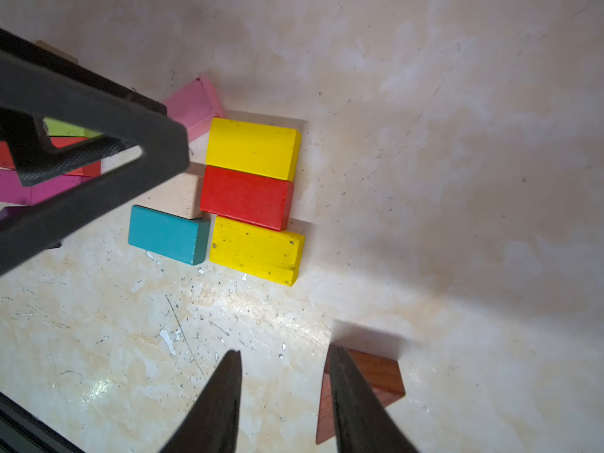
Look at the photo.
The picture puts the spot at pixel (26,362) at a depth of twenty-five centimetres.
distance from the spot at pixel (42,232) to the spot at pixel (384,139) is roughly seventeen centimetres
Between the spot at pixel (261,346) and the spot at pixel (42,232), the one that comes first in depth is the spot at pixel (42,232).
